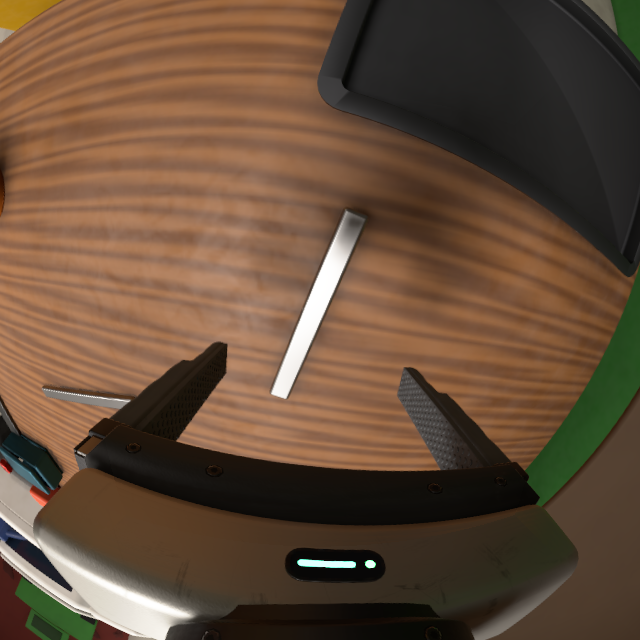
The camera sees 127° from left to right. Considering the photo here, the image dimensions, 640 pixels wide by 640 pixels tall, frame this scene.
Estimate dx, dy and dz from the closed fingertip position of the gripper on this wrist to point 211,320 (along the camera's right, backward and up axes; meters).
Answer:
(-0.112, -0.088, 0.037)

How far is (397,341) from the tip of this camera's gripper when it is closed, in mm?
130

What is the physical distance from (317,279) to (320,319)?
40 mm

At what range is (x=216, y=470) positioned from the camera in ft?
0.204

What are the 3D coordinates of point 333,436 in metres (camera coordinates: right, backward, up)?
(0.018, -0.368, -0.157)

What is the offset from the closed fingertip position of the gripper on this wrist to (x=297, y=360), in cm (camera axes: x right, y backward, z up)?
(-2.0, -9.4, -0.5)

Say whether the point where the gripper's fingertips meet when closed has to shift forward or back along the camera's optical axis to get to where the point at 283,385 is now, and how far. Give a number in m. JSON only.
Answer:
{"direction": "forward", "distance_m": 0.109}

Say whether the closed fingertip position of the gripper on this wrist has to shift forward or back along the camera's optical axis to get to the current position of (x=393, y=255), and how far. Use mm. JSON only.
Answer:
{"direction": "forward", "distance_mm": 55}

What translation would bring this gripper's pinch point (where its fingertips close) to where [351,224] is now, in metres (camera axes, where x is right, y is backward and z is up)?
(0.031, -0.031, 0.119)

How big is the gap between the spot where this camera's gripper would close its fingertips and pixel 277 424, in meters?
0.192

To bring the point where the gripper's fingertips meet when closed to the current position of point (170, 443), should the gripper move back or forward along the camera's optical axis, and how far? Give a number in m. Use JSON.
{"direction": "back", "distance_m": 0.137}

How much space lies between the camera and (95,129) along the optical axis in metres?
0.194

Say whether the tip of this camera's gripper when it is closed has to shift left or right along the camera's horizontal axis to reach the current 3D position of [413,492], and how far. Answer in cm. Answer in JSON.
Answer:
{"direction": "right", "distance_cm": 2.8}

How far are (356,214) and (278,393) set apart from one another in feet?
0.687

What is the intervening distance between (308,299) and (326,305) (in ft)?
0.058

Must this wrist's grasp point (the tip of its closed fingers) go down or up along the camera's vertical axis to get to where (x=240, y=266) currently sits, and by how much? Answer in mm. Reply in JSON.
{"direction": "up", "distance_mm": 89}

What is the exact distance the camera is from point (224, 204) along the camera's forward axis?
24.0 centimetres

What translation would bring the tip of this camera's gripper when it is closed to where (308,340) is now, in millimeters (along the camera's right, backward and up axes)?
(-8, -83, 17)

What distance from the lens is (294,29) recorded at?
0.163 meters

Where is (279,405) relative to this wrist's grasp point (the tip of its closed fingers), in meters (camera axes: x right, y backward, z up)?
(-0.046, -0.139, -0.069)
